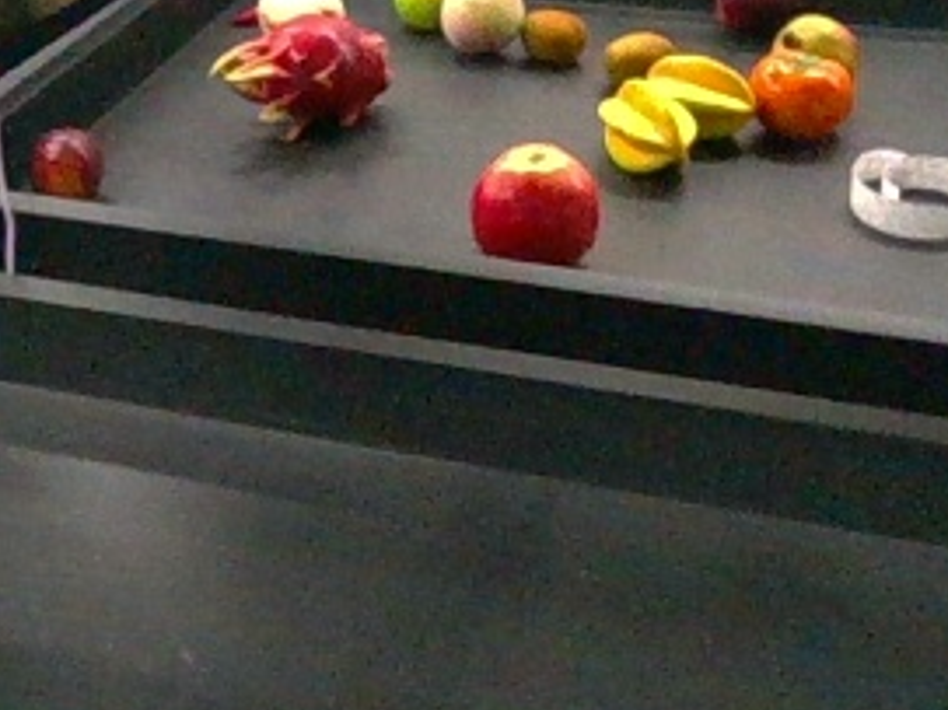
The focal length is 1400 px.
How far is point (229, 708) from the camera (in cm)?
66.5
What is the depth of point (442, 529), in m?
0.776
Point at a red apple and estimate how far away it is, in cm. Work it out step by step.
Position in the image: (536, 201)
Edges: (474, 204), (599, 204)
Size in pixels = 599 - 474 = 125 px
Actual size ≈ 9.1 cm
Depth = focal length × actual size / size in pixels = 1400 × 9.1 / 125 = 101.9 cm
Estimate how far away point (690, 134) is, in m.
1.135
